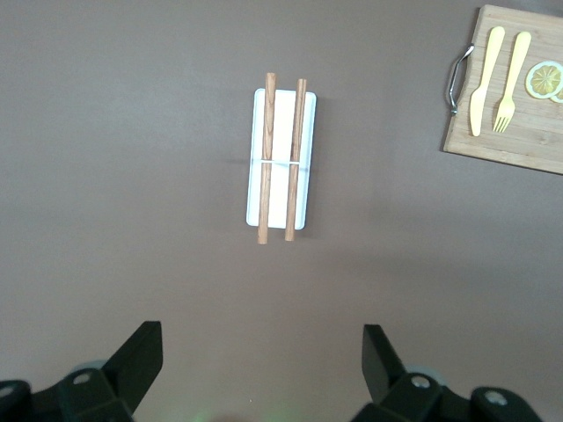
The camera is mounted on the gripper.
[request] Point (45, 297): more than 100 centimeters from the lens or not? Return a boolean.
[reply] False
